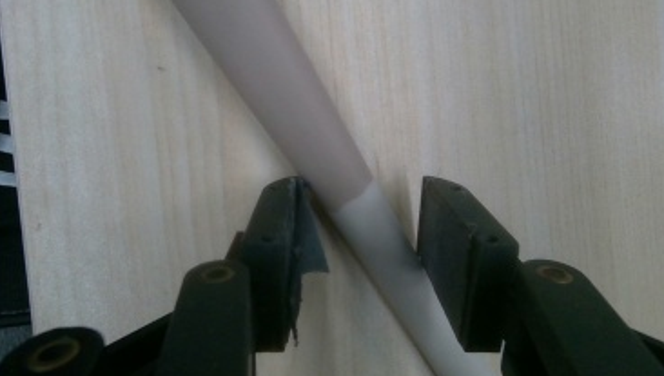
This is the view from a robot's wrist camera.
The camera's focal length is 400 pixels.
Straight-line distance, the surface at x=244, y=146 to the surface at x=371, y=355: 73 mm.
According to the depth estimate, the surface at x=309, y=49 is 112 mm from the camera.
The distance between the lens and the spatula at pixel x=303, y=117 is 102 mm.
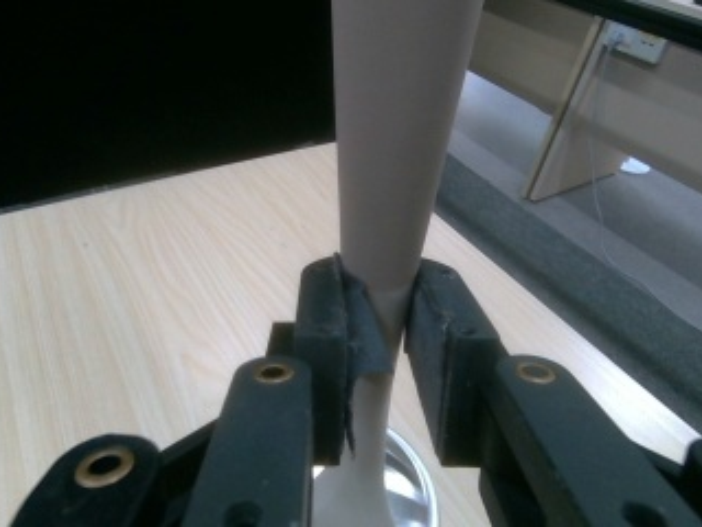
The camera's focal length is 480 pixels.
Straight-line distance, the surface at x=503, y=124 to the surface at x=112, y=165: 2160 mm.
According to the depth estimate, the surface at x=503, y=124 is 2392 mm from the camera.
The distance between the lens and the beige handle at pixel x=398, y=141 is 75 mm.
